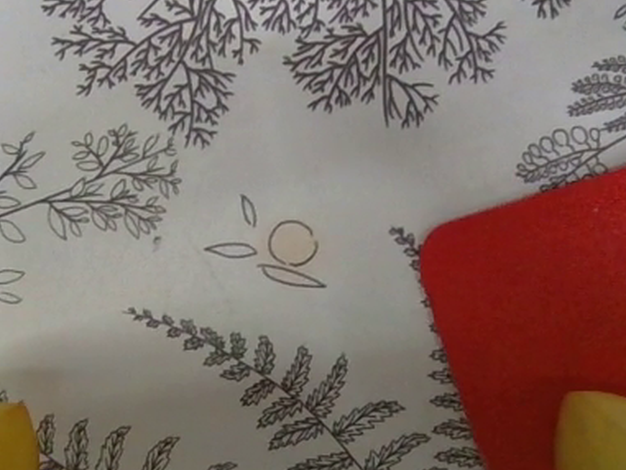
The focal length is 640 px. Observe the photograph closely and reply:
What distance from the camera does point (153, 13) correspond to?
3.85 inches

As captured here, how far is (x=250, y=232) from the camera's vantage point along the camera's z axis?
10.0 cm

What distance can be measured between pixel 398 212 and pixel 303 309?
2.1 cm

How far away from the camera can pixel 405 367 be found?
0.329ft

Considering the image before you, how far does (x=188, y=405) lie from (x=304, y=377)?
1.9 cm

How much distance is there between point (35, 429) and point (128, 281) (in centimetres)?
2.9

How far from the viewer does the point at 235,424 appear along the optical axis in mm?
102

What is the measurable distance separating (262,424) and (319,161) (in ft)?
0.138

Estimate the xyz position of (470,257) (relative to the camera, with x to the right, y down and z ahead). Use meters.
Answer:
(0.023, 0.003, 0.097)

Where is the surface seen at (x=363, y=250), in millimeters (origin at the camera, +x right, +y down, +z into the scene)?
(8, 2, 99)

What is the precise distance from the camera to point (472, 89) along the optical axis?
9.7 cm

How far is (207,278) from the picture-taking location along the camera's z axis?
0.330 ft

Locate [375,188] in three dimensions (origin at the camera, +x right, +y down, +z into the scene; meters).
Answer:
(0.009, -0.007, 0.098)

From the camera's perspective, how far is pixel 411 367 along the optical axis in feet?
0.329

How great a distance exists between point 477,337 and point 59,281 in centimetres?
6.6

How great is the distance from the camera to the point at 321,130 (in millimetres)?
98

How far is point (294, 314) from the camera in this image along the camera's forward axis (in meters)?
0.100
